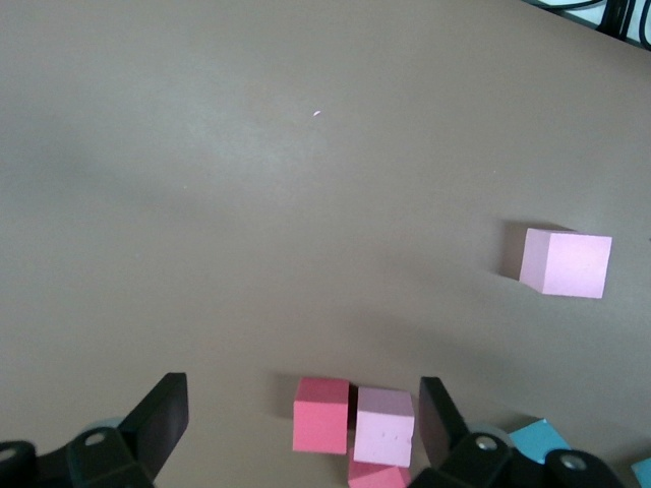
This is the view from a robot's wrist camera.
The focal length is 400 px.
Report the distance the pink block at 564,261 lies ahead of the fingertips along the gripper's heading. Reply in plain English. That'd be 23.3 cm.
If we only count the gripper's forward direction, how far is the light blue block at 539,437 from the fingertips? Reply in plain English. About 27.3 cm.
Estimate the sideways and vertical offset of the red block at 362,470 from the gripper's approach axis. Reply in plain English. To center the red block at 362,470 on the tool axis, the gripper moves 4.9 cm to the right and 21.7 cm down.
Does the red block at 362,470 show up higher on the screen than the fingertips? No.
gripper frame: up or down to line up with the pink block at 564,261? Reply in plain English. For pointing at the pink block at 564,261, the required vertical shift in the gripper's frame is up.
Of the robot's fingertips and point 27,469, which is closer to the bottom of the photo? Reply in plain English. Point 27,469 is nearer the bottom of the photo than the robot's fingertips.
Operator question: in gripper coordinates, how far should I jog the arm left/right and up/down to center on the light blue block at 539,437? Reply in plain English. It's 25.4 cm to the right and 18.1 cm down in the gripper's frame.
